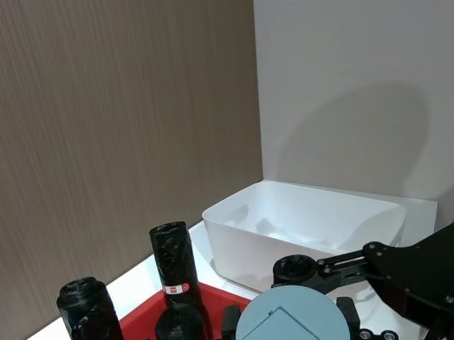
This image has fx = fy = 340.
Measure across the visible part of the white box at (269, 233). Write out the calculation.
Actual size: about 29.2 cm
Endpoints: (213, 253), (370, 198)
Apparent size = sqrt((370 - 213)^2 + (253 - 198)^2) = 166 px
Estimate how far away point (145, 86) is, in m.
0.61
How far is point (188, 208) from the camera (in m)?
0.76
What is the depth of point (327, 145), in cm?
93.2
